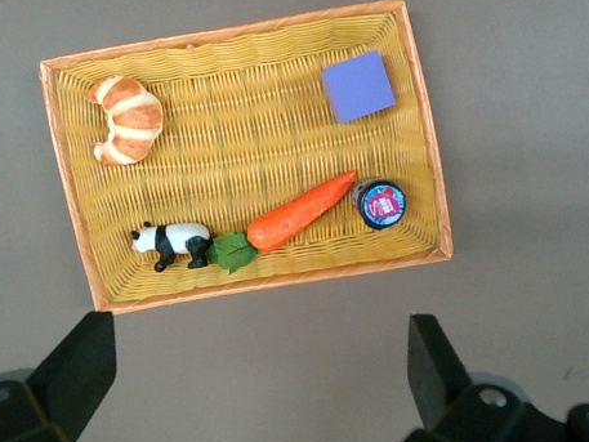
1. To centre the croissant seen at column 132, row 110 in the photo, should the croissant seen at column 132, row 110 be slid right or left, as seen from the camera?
right
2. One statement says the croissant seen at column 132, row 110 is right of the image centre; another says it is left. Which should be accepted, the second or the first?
the second
